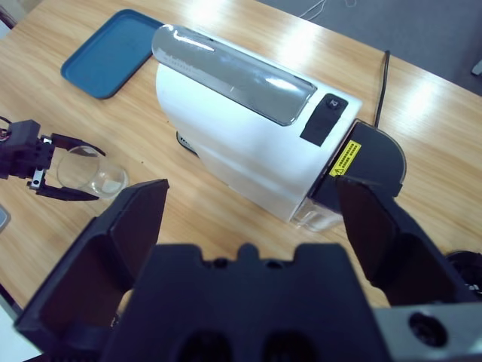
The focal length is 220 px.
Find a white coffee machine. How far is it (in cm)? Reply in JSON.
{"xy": [242, 136], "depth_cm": 20.9}
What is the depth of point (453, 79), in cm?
127.6
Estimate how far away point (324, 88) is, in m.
0.196
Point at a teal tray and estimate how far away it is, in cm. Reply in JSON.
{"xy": [113, 53], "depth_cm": 50.7}
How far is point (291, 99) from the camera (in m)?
0.191
